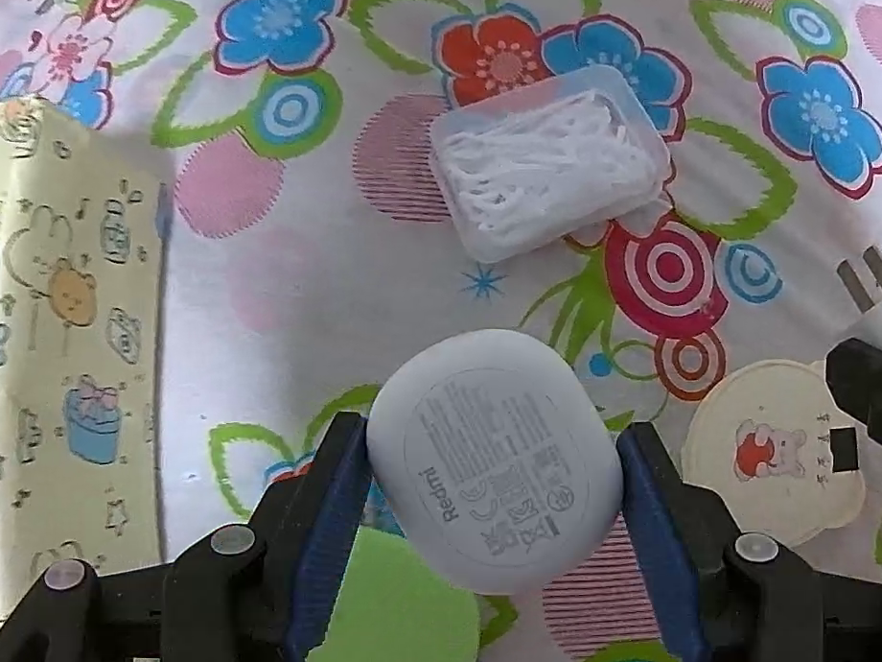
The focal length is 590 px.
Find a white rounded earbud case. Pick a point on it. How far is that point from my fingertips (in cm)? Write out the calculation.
Where the fingertips would meet: at (488, 431), depth ≈ 13.1 cm
White rounded earbud case: at (496, 462), depth ≈ 10.4 cm
Forward = object depth - fingertip depth = 10.4 - 13.1 = -2.7 cm
Right of the fingertips ≈ 0.1 cm
Down from the fingertips ≈ -0.1 cm
Straight-line distance = √(forward² + right² + down²) = √((-2.7)² + 0.1² + (-0.1)²) = 2.7 cm
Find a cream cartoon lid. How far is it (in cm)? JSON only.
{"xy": [772, 458], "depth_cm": 19.9}
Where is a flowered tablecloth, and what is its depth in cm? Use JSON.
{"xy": [312, 280], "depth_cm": 23.1}
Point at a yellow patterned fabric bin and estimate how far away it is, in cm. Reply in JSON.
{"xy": [5, 338], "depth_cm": 12.3}
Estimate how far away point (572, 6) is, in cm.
27.9
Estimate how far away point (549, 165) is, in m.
0.228
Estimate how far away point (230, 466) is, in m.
0.207
